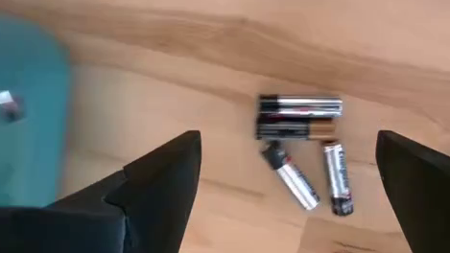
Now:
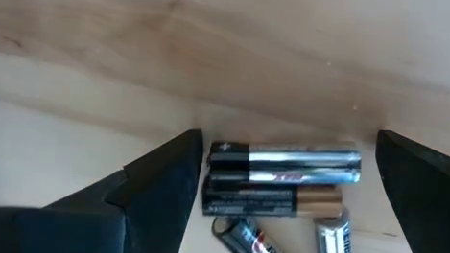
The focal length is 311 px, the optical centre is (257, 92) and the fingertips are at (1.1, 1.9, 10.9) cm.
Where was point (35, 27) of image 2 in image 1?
[173, 37]
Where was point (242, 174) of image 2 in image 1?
[274, 110]
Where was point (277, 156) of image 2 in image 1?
[294, 100]
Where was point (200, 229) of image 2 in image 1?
[252, 148]
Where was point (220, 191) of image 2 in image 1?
[263, 123]
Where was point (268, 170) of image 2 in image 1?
[289, 108]
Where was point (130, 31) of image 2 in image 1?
[221, 37]
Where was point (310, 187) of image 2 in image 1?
[316, 119]
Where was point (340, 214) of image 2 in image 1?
[334, 137]
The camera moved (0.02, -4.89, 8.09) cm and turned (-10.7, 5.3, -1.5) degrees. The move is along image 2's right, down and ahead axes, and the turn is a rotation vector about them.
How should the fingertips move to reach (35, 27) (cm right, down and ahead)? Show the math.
In image 1: (173, 37)
Lens distortion: small
Corrected for the turn = (173, 37) rotated by (10.7, -5.3, 1.5) degrees = (138, -31)
Parallax in x = 138 - 35 = 103 px
Pixels from centre = 138 - 257 = -119 px
Depth = (focal length * move right - pixels from centre * move ahead) / parallax = (311 * 0.02 - (-119) * 8.09) / 103 = (6.22 - (-962.71)) / 103 = 968.93 / 103 = 9.4 cm
Right of the camera = (x - centre x) * depth / focal length = (35 - 257) * 9.4 / 311 = -6.7 cm
Down from the camera = (y - centre y) * depth / focal length = (27 - 92) * 9.4 / 311 = -2.0 cm
From the fingertips = (right, down, depth) - fingertips = (-6.7, -2.0, 9.4) - (1.1, 1.9, 10.9) = (-7.8, -3.9, -1.5) cm
If I closed now, would that point be between the fingertips? no
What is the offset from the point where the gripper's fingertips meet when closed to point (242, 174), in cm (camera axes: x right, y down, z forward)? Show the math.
In image 1: (274, 110)
Lens distortion: small
Corrected for the turn = (274, 110) rotated by (10.7, -5.3, 1.5) degrees = (245, 52)
Parallax in y = 52 - 174 = -122 px
Pixels from centre = 52 - 92 = -40 px
Depth = (focal length * move down - pixels from centre * move ahead) / parallax = (311 * (-4.89) - (-40) * 8.09) / (-122) = (-1520.79 - (-323.6)) / (-122) = -1197.19 / (-122) = 9.8 cm
Right of the camera = (x - centre x) * depth / focal length = (242 - 257) * 9.8 / 311 = -0.5 cm
Down from the camera = (y - centre y) * depth / focal length = (174 - 92) * 9.8 / 311 = 2.6 cm
From the fingertips = (right, down, depth) - fingertips = (-0.5, 2.6, 9.8) - (1.1, 1.9, 10.9) = (-1.6, 0.7, -1.1) cm
If I closed now, would that point be between the fingertips? yes
